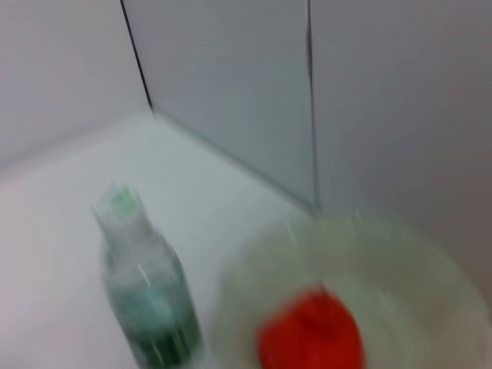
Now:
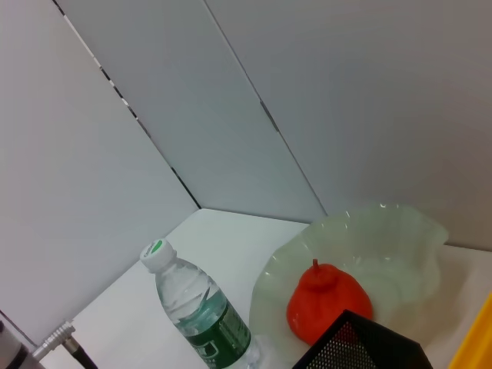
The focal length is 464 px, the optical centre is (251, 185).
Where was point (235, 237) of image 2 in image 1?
[198, 181]
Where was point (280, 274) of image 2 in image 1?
[257, 272]
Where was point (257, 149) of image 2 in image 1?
[271, 98]
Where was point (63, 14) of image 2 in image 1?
out of view
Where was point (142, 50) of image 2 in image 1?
out of view
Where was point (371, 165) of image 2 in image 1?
[422, 187]
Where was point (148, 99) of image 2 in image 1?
out of view
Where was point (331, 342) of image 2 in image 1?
out of view
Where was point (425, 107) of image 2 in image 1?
out of view
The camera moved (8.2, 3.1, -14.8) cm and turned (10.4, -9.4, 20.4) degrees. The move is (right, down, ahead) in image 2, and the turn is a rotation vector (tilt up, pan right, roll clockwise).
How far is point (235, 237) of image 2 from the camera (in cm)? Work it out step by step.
Match in image 1: (198, 181)
Lens distortion: small
Corrected for the turn = (198, 181) rotated by (-10.4, 9.4, -20.4) degrees = (290, 270)
Disparity in x = 290 - 235 = 55 px
Pixels from centre = 290 - 251 = 39 px
Depth = (focal length * move right - pixels from centre * move ahead) / disparity = (464 * 8.2 - 39 * (-14.8)) / 55 = (3804.8 - (-577.2)) / 55 = 4382 / 55 = 79.7 cm
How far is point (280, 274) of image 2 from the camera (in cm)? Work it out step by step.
Match in image 1: (257, 272)
Lens distortion: small
Corrected for the turn = (257, 272) rotated by (-10.4, 9.4, -20.4) degrees = (383, 342)
Disparity in x = 383 - 280 = 103 px
Pixels from centre = 383 - 251 = 132 px
Depth = (focal length * move right - pixels from centre * move ahead) / disparity = (464 * 8.2 - 132 * (-14.8)) / 103 = (3804.8 - (-1953.6)) / 103 = 5758.4 / 103 = 55.9 cm
